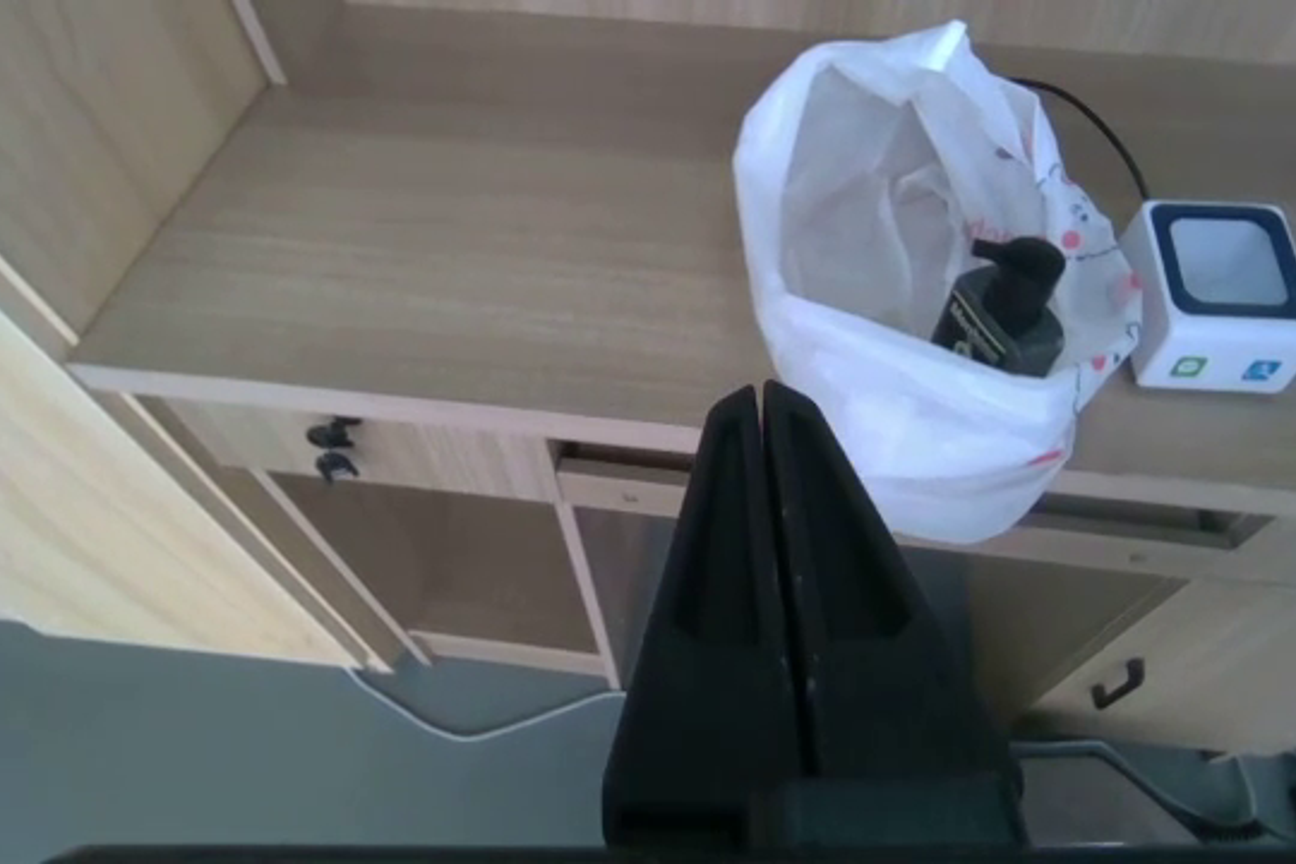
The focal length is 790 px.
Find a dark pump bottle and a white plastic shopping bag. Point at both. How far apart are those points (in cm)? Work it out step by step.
Dark pump bottle: pixel (1006, 301), depth ≈ 41.1 cm
White plastic shopping bag: pixel (877, 411), depth ≈ 42.1 cm
Offset across the image ≈ 8.7 cm
Depth offset = 42.1 − 41.1 = 1.0 cm
Total distance = √(offset across the image² + depth offset²) = √(8.7² + 1.0²) = 8.8 cm
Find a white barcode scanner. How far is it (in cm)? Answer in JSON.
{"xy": [1227, 294], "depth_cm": 48.7}
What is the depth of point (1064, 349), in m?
0.419
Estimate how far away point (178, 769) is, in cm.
105.4
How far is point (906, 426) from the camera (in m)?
0.420
